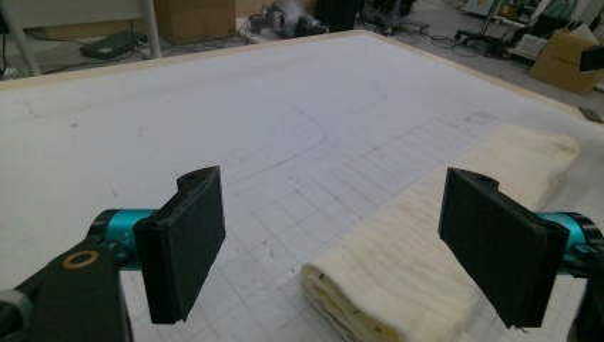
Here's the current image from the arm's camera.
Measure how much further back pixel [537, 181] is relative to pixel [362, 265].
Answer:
Compared with pixel [362, 265], pixel [537, 181] is farther from the lens by 7.5 centimeters.
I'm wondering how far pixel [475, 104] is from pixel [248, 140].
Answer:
Between pixel [248, 140] and pixel [475, 104], the distance is 30.6 centimeters.
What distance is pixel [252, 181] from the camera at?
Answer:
In camera coordinates, pixel [252, 181] has a depth of 23.7 centimeters.
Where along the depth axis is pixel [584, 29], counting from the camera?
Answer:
By my estimate, pixel [584, 29] is 249.7 centimeters from the camera.
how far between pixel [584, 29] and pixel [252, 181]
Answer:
The vector from pixel [584, 29] to pixel [252, 181] has a length of 344.4 centimeters.
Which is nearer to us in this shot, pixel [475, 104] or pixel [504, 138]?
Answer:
Checking pixel [475, 104] against pixel [504, 138], the one with less depth is pixel [504, 138].
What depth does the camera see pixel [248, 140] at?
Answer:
The distance between the lens and pixel [248, 140] is 27.8 centimeters.
